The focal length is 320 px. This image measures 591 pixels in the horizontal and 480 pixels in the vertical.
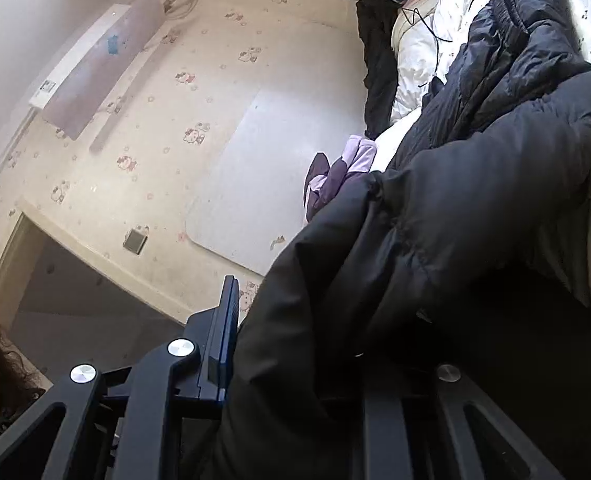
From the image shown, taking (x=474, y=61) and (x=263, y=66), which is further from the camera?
(x=263, y=66)

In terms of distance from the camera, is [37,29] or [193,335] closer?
[193,335]

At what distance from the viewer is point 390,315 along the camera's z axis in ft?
0.267

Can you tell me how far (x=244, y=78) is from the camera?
147.2 cm

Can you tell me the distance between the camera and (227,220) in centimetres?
131.6

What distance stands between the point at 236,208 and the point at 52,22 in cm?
183.3

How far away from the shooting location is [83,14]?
4.857ft

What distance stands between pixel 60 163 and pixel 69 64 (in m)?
0.555

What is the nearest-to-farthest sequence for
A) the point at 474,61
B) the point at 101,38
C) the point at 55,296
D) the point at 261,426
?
the point at 261,426
the point at 474,61
the point at 101,38
the point at 55,296

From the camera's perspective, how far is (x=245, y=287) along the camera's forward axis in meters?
1.278

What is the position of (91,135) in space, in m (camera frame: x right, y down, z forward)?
(-1.081, -0.543, 1.402)

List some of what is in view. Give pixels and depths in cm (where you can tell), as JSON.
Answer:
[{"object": "jacket", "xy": [470, 189]}, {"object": "purple garment", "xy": [340, 173]}, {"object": "wall air conditioner", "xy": [94, 69], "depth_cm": 124.2}]

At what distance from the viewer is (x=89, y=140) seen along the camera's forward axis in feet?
4.574

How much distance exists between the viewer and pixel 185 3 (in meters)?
1.594

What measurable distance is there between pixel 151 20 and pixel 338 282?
6.643 ft

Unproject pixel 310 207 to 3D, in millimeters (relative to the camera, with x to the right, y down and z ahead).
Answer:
(50, -105, 1040)

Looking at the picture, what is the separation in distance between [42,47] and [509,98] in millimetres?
2412

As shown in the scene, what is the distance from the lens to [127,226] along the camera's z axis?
1.307 meters
